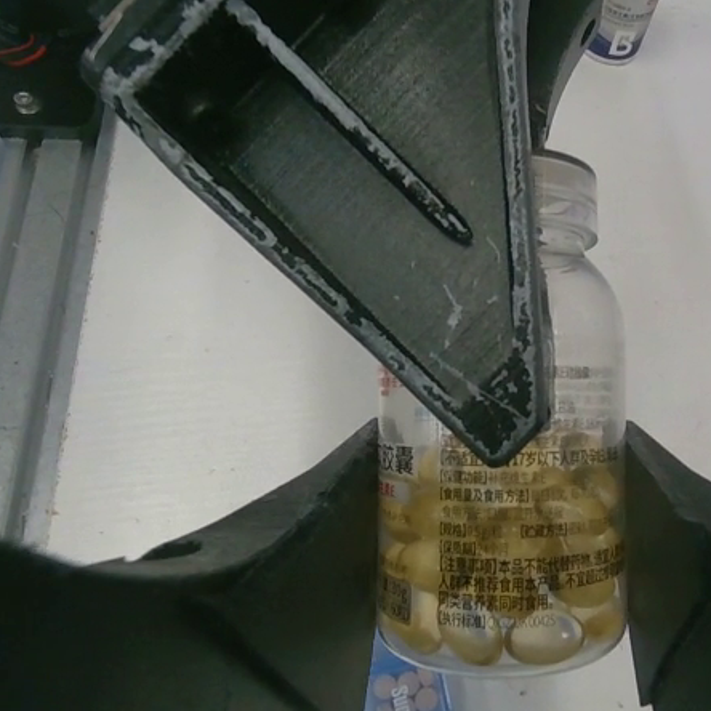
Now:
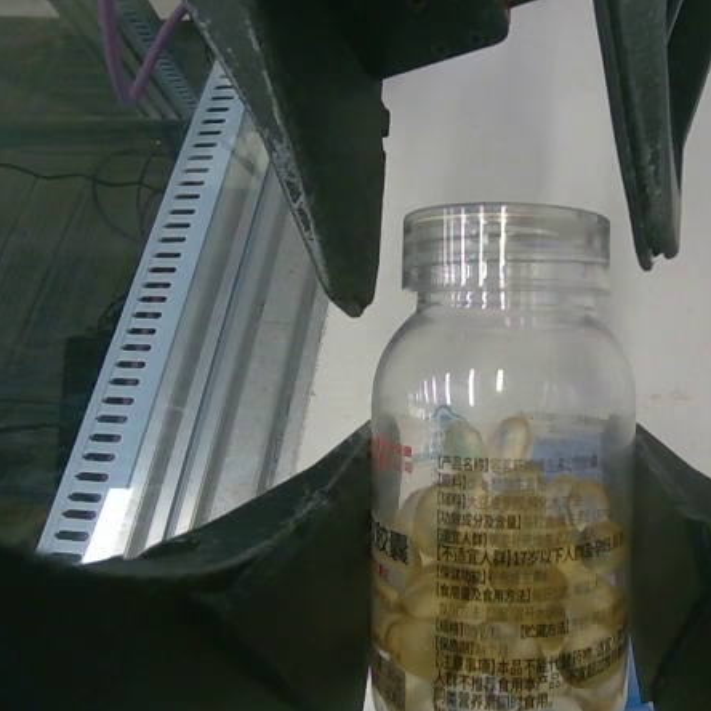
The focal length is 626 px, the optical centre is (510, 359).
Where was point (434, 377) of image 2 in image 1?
moved
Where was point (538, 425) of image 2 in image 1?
moved
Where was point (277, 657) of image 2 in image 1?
on the gripper
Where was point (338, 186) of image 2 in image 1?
moved
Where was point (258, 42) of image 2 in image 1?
moved
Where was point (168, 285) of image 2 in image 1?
out of view
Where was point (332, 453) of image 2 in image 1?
on the gripper
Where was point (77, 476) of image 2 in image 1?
out of view
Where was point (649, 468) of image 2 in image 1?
on the gripper
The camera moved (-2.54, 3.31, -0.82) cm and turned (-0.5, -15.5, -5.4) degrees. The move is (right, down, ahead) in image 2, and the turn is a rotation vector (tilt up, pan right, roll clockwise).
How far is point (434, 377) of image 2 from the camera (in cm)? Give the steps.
Same point in image 1: it moved, so can't triangulate
Depth ≈ 10.4 cm
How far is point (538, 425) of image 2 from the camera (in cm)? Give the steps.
Same point in image 1: it moved, so can't triangulate
Depth ≈ 10.1 cm
